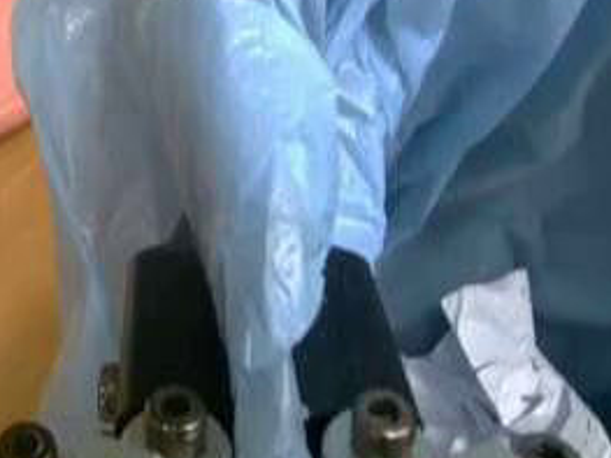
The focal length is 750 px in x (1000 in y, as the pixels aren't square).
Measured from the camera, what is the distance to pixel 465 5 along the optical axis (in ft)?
0.64

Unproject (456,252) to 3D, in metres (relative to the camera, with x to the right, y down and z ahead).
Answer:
(0.051, 0.006, 0.273)

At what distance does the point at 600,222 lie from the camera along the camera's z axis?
10.13 inches

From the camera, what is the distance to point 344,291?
0.390 ft

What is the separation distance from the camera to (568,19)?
7.81 inches

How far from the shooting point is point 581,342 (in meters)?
0.28

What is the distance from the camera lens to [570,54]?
22.2 centimetres

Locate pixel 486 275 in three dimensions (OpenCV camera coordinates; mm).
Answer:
(61, 12, 277)

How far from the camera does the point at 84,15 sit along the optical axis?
124 mm

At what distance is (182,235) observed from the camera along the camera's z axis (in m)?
0.12

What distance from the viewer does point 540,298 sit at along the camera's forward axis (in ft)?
0.91

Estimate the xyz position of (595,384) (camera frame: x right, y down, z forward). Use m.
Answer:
(0.097, 0.040, 0.278)
